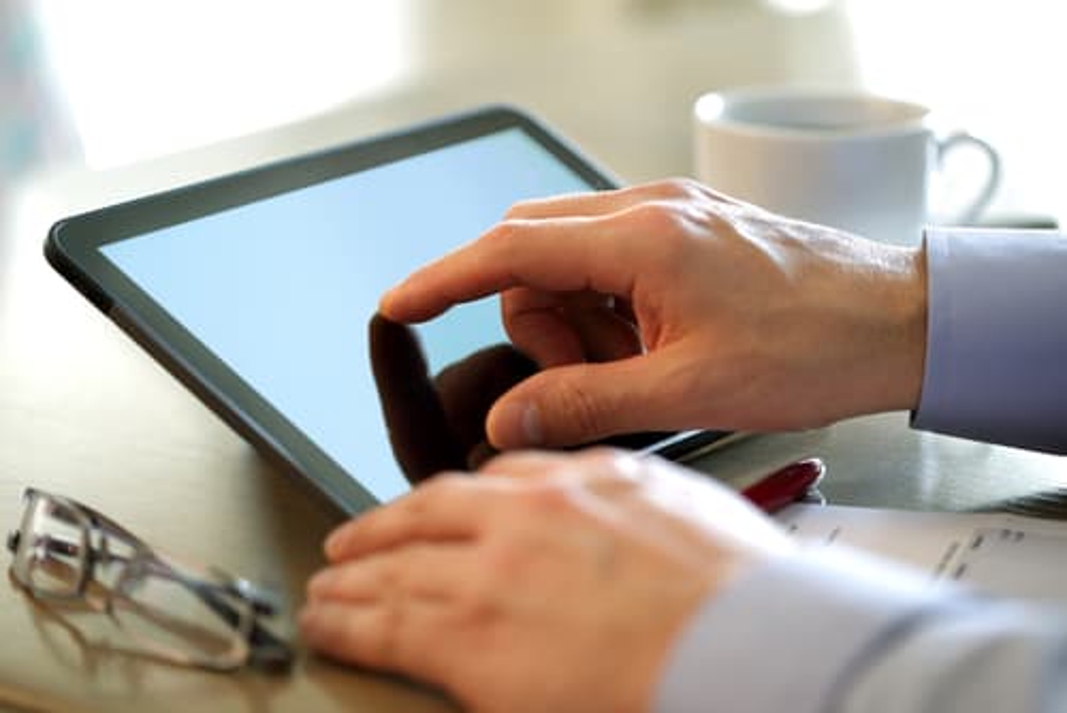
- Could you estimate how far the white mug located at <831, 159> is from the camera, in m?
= 1.056
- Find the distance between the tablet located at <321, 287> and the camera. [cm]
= 92.2
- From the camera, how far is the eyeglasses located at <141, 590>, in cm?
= 82.6
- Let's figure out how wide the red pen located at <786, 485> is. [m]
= 0.011
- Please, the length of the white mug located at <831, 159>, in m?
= 0.120
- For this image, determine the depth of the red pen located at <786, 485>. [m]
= 0.874
